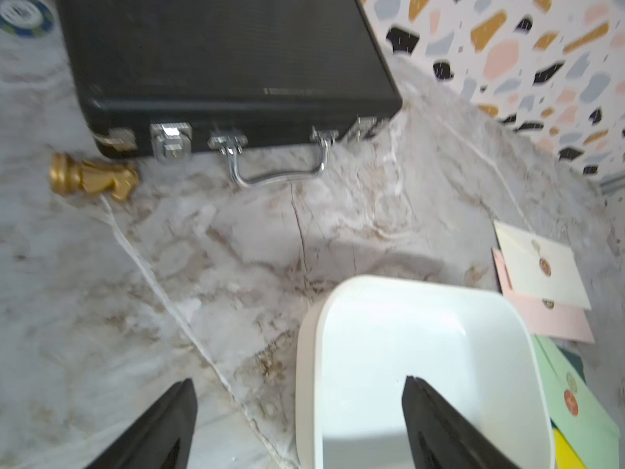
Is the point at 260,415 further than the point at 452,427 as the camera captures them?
Yes

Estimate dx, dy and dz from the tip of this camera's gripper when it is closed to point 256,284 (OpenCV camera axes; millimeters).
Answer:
(-45, -12, 136)

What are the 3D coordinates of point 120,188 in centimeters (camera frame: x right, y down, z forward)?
(-14.7, -3.3, 19.5)

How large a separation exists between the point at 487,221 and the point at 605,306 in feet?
1.05

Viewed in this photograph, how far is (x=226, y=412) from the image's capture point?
0.626ft

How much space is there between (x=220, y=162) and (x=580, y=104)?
0.69 metres

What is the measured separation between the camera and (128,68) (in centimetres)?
17.0

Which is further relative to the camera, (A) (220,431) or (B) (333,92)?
(B) (333,92)

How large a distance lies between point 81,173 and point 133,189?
0.04 meters

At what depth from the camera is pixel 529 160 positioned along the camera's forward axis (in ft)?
1.78

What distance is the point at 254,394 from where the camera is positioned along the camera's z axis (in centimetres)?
20.2

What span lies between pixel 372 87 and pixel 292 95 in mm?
99

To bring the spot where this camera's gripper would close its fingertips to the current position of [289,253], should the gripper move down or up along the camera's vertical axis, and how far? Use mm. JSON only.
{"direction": "up", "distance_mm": 36}

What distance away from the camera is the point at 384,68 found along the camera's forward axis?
0.976 ft

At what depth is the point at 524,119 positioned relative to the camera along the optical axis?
1.877 feet

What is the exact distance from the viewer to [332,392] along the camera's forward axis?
0.23 meters

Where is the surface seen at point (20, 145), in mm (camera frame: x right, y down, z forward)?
(-213, -61, 183)

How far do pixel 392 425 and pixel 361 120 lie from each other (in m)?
0.29

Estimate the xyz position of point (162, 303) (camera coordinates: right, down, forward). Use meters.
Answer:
(-0.115, 0.050, 0.194)

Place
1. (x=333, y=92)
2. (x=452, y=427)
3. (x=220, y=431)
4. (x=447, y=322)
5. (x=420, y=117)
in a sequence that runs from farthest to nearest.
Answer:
(x=420, y=117)
(x=447, y=322)
(x=333, y=92)
(x=220, y=431)
(x=452, y=427)

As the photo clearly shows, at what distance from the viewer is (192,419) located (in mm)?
89

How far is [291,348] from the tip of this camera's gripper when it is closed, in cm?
13.9

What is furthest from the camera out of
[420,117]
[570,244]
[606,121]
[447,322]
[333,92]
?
[606,121]

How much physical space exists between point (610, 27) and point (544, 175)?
219 mm

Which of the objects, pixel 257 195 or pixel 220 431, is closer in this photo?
pixel 220 431

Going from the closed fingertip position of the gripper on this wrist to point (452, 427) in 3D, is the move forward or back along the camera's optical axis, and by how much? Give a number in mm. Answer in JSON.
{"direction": "back", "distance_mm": 25}

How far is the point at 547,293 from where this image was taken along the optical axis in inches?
17.01
